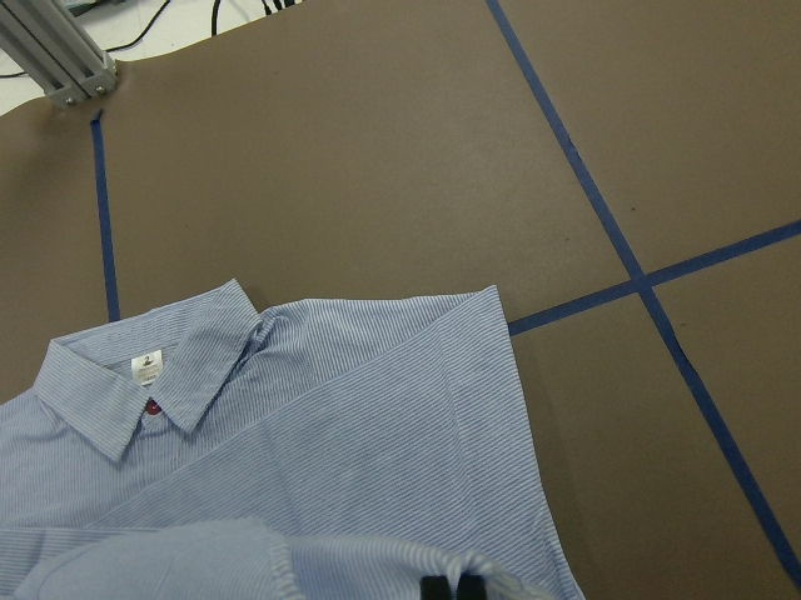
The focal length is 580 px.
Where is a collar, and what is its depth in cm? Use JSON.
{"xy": [102, 403], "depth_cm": 44.2}
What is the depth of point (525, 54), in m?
0.509
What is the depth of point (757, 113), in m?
0.447
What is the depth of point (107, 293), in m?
0.487
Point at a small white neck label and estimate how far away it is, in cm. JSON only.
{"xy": [148, 365], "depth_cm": 45.1}
